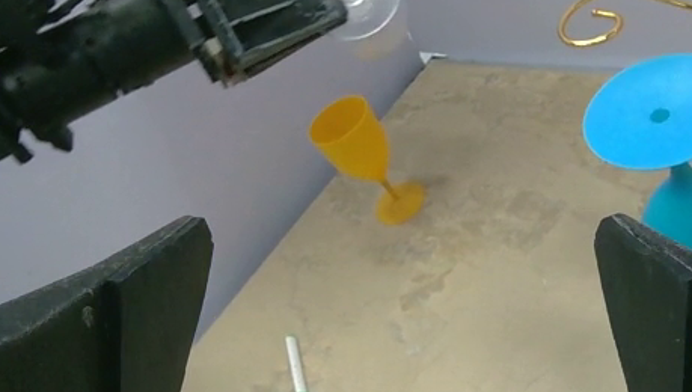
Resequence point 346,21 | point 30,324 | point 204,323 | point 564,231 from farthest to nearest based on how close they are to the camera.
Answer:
point 204,323, point 564,231, point 346,21, point 30,324

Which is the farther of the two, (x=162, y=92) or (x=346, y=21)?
(x=162, y=92)

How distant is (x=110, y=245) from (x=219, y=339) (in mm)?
189

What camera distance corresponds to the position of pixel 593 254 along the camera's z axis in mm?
677

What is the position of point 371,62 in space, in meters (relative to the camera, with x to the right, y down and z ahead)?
(0.043, -0.221, 1.077)

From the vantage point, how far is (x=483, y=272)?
0.741 m

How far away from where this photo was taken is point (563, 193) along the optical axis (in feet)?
2.469

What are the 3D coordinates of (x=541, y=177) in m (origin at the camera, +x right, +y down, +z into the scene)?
(0.241, -0.023, 0.788)

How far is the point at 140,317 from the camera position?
0.378 feet

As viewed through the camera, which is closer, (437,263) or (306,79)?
(437,263)

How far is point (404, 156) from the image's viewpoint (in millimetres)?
962

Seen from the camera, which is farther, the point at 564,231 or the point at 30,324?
the point at 564,231

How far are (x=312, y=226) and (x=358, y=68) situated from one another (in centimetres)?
27.8

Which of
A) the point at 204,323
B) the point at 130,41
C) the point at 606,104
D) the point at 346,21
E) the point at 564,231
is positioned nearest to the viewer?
the point at 606,104

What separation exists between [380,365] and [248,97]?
1.403 ft

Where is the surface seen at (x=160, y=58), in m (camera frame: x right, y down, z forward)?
(-0.113, -0.085, 0.410)

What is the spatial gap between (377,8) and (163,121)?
516mm

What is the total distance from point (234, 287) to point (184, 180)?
0.181 meters

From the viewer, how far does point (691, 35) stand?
2.441ft

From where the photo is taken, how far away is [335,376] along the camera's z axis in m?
0.760

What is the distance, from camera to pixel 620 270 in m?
0.130

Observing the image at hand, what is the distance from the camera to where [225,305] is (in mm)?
980

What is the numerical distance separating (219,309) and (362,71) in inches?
17.01
